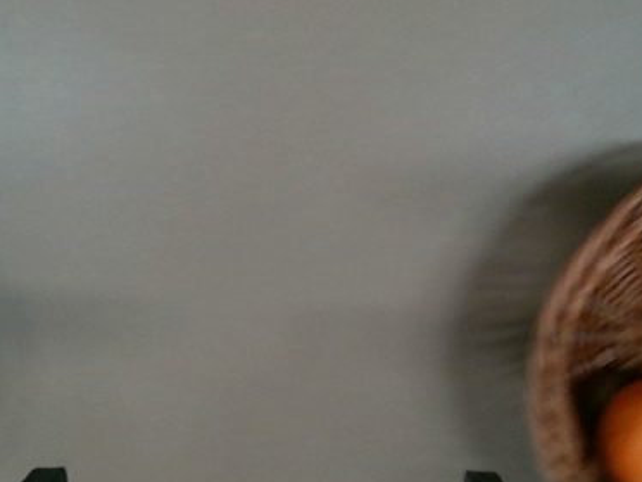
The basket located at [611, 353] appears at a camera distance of 394 millimetres.
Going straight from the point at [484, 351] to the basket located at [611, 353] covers 73 millimetres.
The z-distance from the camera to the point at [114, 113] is 375 millimetres.
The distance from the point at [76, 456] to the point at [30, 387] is 52 millimetres.
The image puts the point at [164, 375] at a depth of 400 millimetres.
